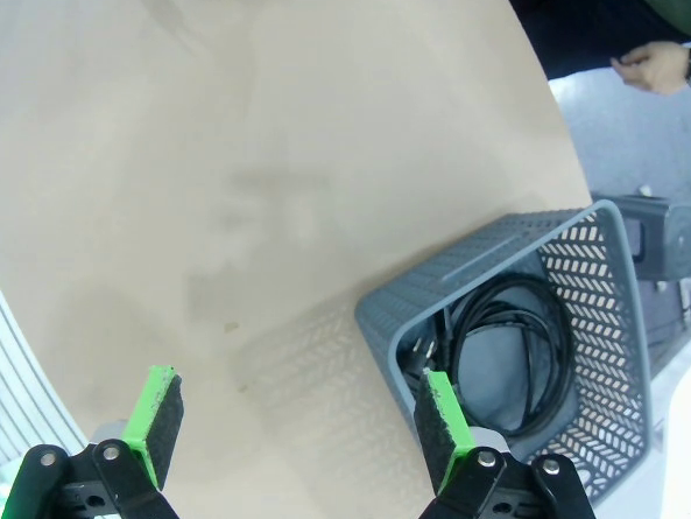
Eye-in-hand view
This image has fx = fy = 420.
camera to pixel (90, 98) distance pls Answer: around 30.5 cm
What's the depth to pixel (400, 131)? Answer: around 37.1 cm
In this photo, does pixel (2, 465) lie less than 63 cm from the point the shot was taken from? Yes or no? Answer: yes
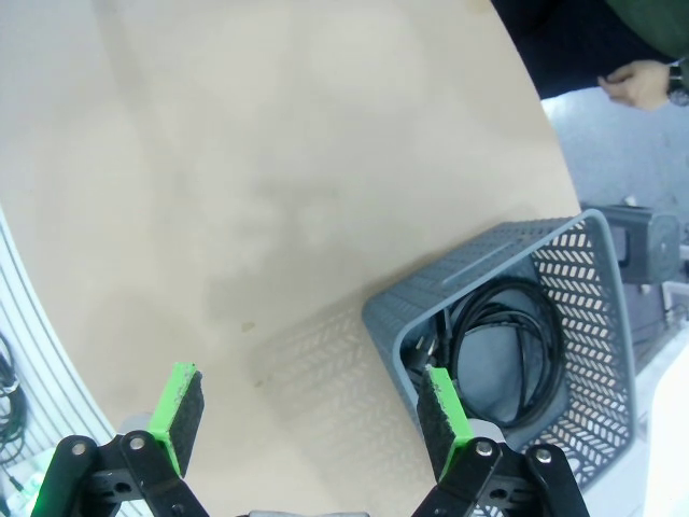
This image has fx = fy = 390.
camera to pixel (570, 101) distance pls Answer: around 138.0 cm
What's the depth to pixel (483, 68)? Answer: around 37.8 cm
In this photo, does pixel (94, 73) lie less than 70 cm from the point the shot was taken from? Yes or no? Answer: yes
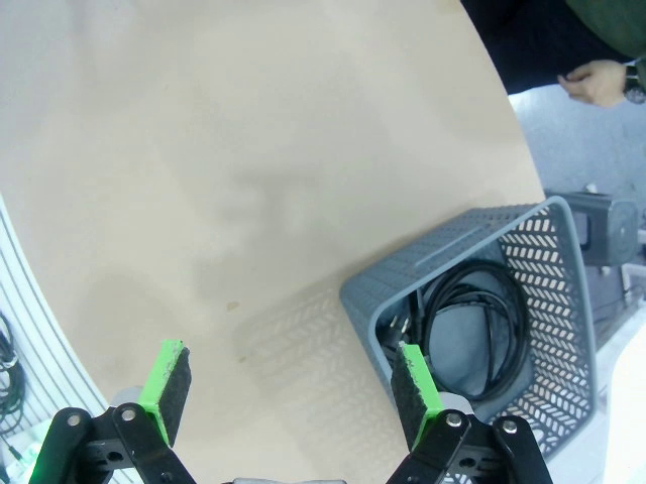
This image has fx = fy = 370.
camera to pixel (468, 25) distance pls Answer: around 37.5 cm
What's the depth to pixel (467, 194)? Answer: around 39.8 cm
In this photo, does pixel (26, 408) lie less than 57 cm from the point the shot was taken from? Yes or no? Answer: yes
